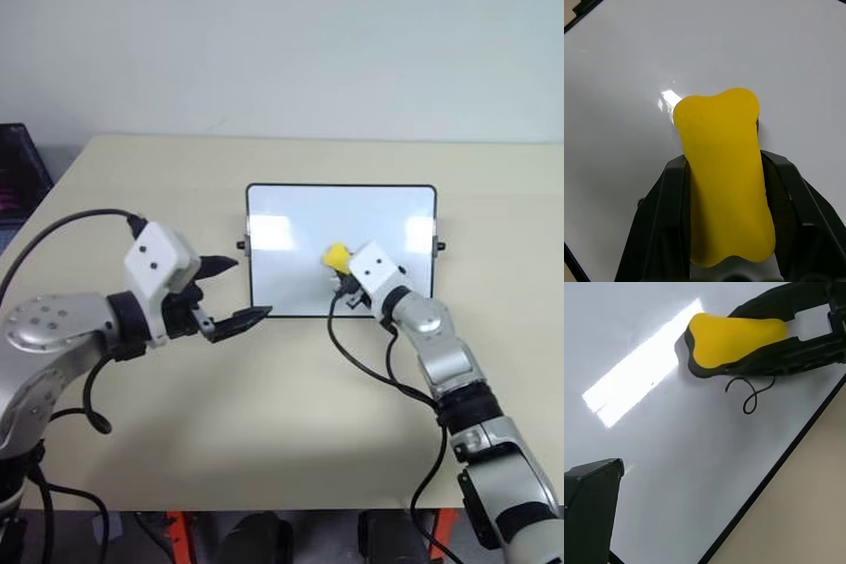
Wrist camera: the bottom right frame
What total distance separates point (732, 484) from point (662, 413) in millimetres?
61

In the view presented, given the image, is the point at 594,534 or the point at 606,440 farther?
the point at 606,440

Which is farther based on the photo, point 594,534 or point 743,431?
point 743,431

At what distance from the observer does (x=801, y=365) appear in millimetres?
228

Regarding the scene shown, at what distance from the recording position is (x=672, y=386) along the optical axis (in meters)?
0.223

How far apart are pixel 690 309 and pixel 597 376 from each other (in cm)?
7.6

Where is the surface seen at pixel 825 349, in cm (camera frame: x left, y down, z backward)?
(-7.1, -4.4, -21.7)

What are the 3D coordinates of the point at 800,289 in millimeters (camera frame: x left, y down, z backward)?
(-61, -85, -237)

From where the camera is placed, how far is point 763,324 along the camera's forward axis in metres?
0.246

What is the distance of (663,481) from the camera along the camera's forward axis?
0.210m

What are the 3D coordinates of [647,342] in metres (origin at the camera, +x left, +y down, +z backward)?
(0.034, -0.048, -0.225)

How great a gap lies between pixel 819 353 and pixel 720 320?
2.61 inches

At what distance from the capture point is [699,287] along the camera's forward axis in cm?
24.7

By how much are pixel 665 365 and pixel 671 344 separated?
14 mm

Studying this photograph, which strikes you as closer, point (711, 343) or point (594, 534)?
point (594, 534)

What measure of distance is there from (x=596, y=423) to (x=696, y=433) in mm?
58

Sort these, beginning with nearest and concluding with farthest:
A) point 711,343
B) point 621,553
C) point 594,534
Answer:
point 594,534, point 621,553, point 711,343

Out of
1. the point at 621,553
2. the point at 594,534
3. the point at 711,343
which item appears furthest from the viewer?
the point at 711,343

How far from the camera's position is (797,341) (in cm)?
22.2

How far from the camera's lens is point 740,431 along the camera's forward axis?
234 mm

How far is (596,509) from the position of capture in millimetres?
82

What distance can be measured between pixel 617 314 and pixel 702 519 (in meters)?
0.132

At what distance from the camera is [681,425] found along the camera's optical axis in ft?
0.724
